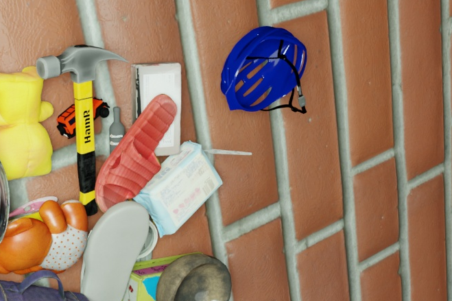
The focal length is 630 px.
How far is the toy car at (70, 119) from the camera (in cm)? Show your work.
Opposite edges: (59, 131), (106, 102)
Real size ≈ 10.1 cm
Apparent size = √((106 − 59)² + (131 − 102)²) = 55 px
Distance = focal length × real size ÷ apparent size = 630 × 10.1 ÷ 55 = 115.7 cm
